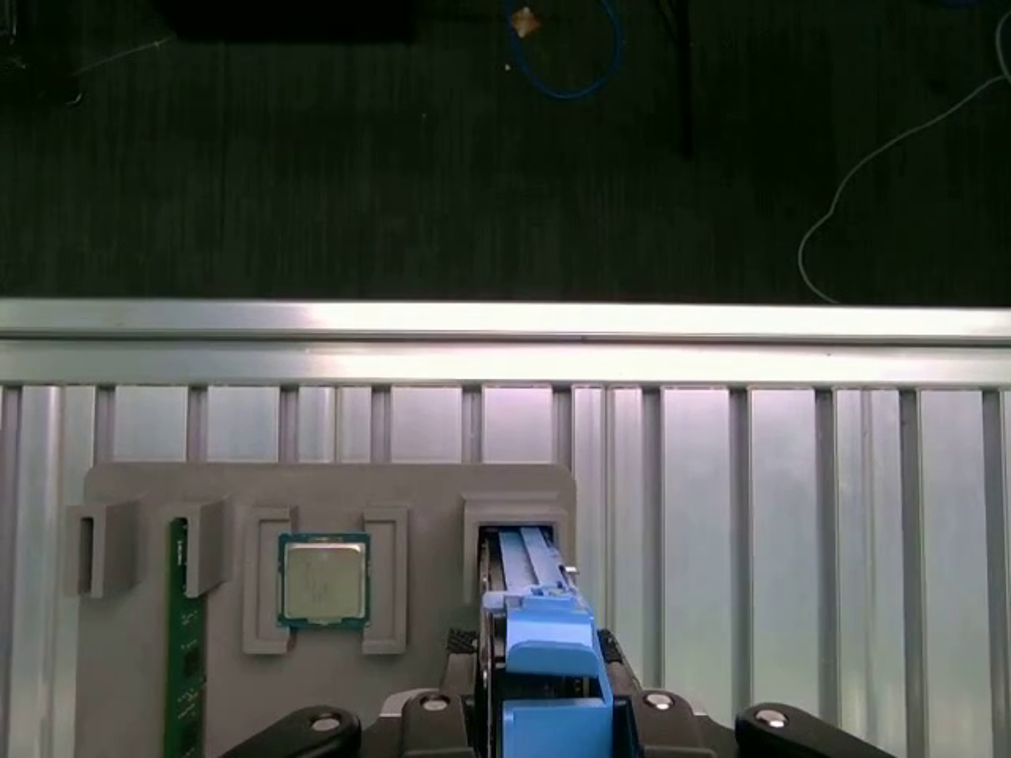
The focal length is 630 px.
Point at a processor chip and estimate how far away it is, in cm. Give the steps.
Location: (324, 567)
Edge pixels: (323, 534), (323, 626)
Size in pixels = 626 - 534 = 92 px
Physical size ≈ 3.6 cm
Distance from the camera = focal length · physical size / size in pixels = 630 · 3.6 / 92 = 24.7 cm
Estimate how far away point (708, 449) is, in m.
0.28
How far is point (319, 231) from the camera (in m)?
1.08
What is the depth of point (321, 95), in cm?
109.3
